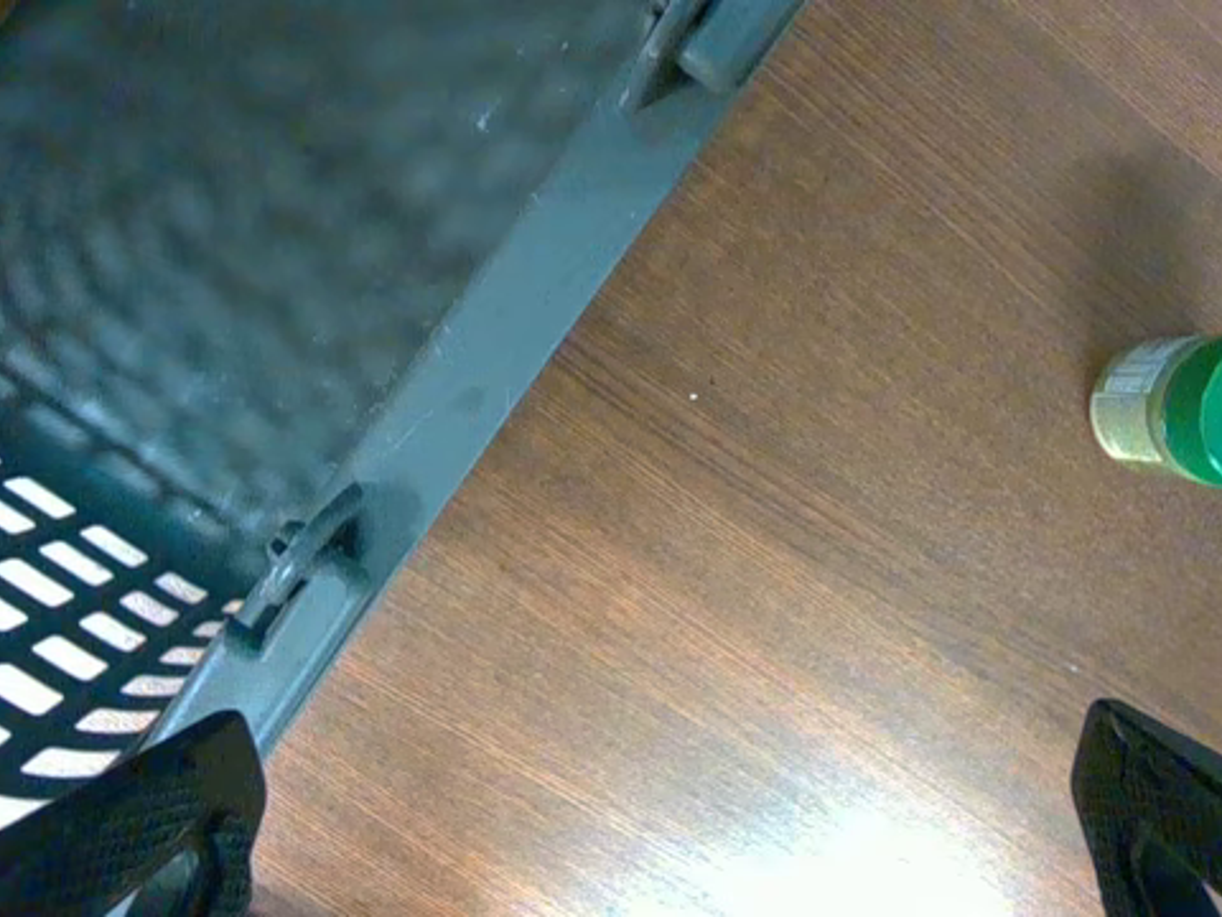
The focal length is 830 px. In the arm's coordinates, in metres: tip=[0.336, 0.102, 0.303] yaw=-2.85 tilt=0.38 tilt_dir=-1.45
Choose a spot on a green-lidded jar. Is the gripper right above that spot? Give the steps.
Green-lidded jar: at (1218, 408)
Spot straight below the gripper: (628, 478)
Gap right in the picture ~ 0.240 m
Gap up in the picture ~ 0.039 m
Picture right, in the arm's axes = (cos(yaw), sin(yaw)) = (cos(-2.85), sin(-2.85)) = (-0.958, -0.287)
Picture up, in the arm's axes = (-sin(yaw), cos(yaw)) = (0.287, -0.958)
Move = gap right * picture right + gap up * picture up = 0.240 * (-0.958, -0.287) + 0.039 * (0.287, -0.958) = (-0.219, -0.106) m
Goal = tip + move = (0.336, 0.102) + (-0.219, -0.106) = (0.117, -0.004) m
Length of the move = sqrt((-0.219)**2 + (-0.106)**2) = 0.243 m
Lined up (within 0.02 m)? 0.243 >= 0.02, so no
